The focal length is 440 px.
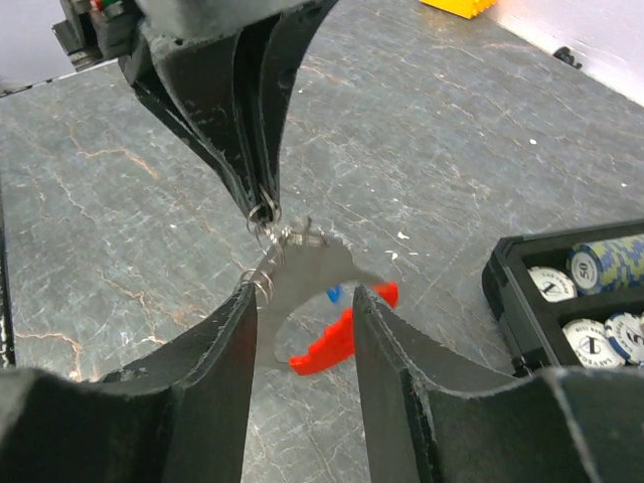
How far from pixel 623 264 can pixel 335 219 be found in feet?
0.769

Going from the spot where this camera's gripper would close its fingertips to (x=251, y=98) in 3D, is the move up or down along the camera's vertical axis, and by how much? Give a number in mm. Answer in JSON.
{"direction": "up", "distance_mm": 66}

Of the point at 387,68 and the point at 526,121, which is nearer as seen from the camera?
the point at 526,121

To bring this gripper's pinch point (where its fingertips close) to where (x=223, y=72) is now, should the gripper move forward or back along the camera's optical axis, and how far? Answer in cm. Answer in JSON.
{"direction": "back", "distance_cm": 2.5}

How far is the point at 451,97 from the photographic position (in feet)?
1.790

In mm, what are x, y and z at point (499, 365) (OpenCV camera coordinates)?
(134, 94, 333)

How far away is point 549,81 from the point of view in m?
0.555

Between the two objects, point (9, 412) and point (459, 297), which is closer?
point (9, 412)

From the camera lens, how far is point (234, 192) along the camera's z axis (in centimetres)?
19.3

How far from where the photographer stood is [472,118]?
517 millimetres

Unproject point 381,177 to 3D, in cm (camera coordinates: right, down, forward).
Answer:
(6.3, -6.8, 46.4)

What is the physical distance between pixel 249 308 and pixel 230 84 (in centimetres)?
6.8

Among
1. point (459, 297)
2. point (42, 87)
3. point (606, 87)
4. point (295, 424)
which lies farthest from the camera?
point (42, 87)

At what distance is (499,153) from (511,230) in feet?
0.360

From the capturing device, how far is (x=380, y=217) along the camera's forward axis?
1.409 feet

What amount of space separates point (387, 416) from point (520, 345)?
0.855ft

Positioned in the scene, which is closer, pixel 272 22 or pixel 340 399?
pixel 272 22

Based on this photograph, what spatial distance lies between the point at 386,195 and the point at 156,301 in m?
0.244

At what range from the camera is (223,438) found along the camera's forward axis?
88 millimetres

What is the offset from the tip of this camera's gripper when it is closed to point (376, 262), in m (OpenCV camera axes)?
(0.056, 0.001, 0.248)

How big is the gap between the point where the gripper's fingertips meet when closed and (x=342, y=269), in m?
0.077

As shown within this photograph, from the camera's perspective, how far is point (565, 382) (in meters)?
0.034

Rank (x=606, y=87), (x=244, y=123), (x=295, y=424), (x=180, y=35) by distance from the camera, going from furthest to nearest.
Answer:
1. (x=606, y=87)
2. (x=295, y=424)
3. (x=244, y=123)
4. (x=180, y=35)

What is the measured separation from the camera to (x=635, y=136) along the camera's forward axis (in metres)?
0.484

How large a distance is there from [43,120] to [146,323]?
37.3 cm

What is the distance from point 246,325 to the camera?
11.7 centimetres

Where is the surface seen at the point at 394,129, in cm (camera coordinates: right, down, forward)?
(8.5, -13.1, 51.1)
